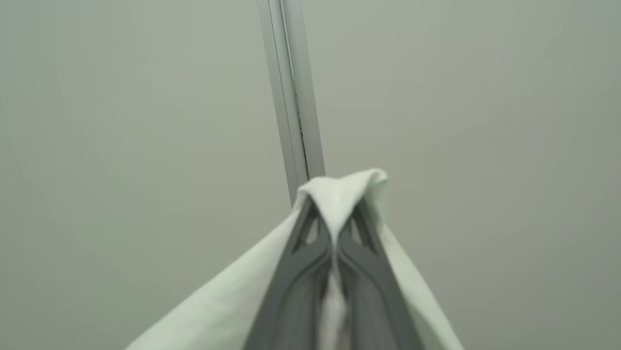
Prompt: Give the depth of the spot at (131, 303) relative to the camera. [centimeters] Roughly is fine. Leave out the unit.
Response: 78

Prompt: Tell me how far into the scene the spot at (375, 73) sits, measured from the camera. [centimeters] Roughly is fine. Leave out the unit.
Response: 62

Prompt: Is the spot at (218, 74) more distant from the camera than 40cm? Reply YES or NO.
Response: YES

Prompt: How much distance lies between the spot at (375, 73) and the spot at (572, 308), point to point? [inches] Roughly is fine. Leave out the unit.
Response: 20

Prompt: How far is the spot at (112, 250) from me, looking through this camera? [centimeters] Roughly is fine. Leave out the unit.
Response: 77

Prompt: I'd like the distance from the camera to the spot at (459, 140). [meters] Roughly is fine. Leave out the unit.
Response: 0.60

